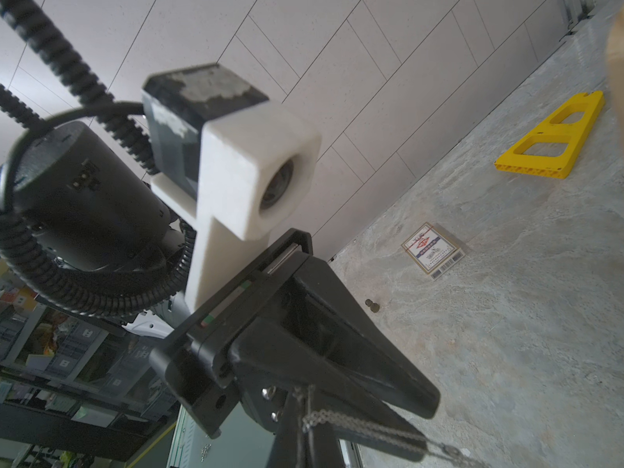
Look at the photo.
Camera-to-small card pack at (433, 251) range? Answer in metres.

About 0.436m

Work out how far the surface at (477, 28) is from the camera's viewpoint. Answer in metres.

About 0.548m

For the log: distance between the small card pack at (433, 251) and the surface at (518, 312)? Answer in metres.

About 0.139m

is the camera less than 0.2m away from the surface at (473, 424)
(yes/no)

No

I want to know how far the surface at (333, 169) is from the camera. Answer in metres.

About 0.639m

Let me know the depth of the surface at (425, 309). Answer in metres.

About 0.407m

